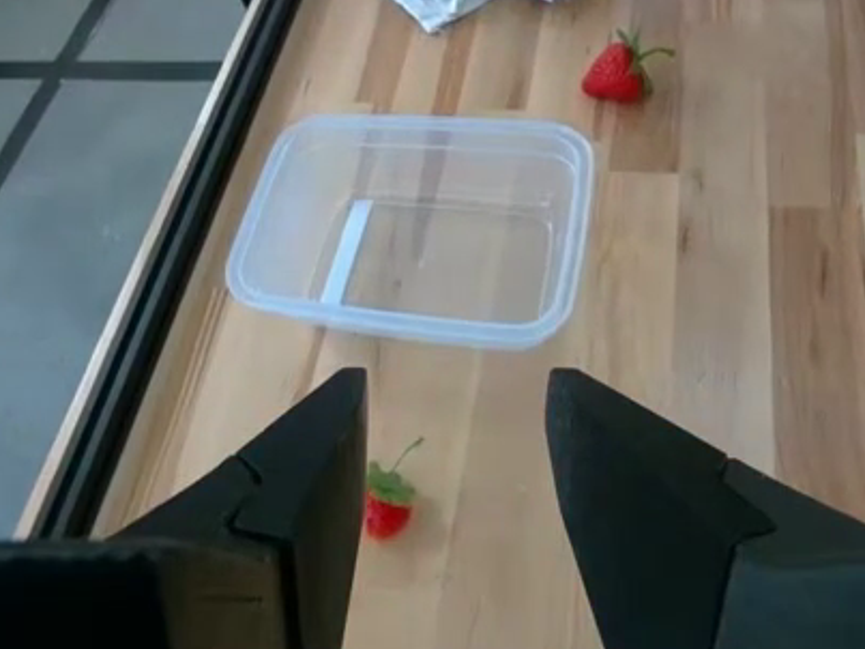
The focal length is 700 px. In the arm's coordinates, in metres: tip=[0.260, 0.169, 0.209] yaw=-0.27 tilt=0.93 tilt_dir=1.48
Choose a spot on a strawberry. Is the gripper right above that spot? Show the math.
Strawberry: at (391, 510)
Going straight down, the gripper lands at: (557, 600)
Error right in the image ≈ -0.068 m
Error up in the image ≈ 0.039 m
Image right, in the arm's axes = (cos(yaw), sin(yaw)) = (cos(-0.27), sin(-0.27)) = (0.964, -0.267)
Image up, in the arm's axes = (-sin(yaw), cos(yaw)) = (0.267, 0.964)
Move = error right · image right + error up · image up = -0.068 · (0.964, -0.267) + 0.039 · (0.267, 0.964) = (-0.055, 0.056) m
Target = tip + move = (0.260, 0.169) + (-0.055, 0.056) = (0.205, 0.225) m
Distance to move = √((-0.055)² + 0.056²) = 0.078 m
Lined up (within 0.02 m)? 0.078 ≥ 0.02, so no
